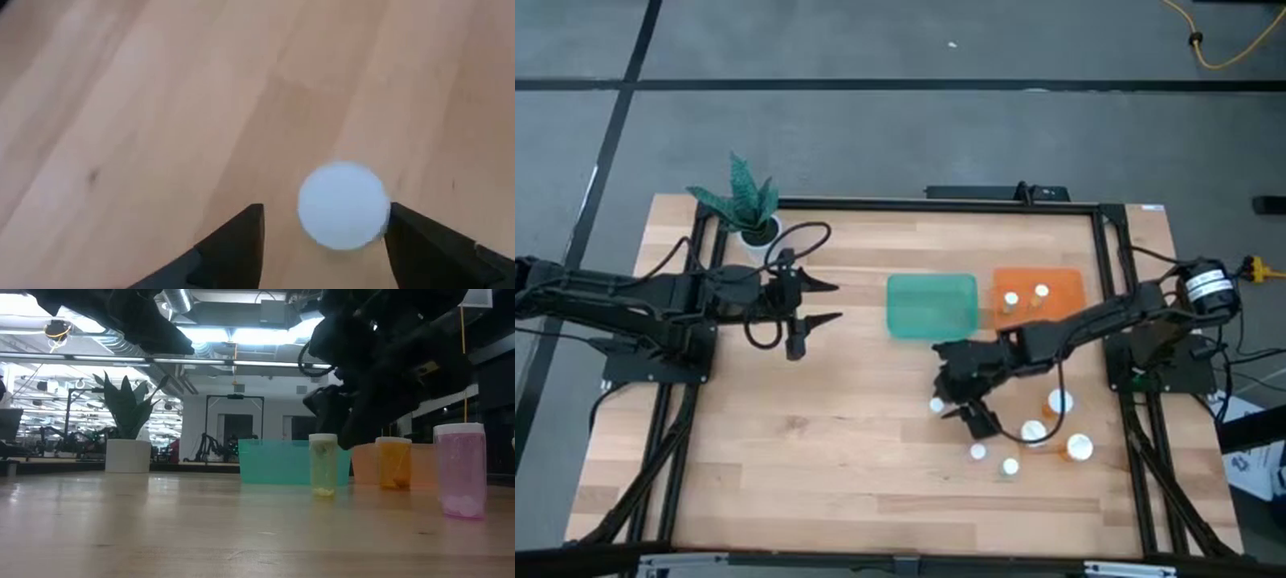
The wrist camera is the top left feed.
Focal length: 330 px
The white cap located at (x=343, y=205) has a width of 0.026 m.
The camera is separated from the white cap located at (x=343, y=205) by 0.090 m.
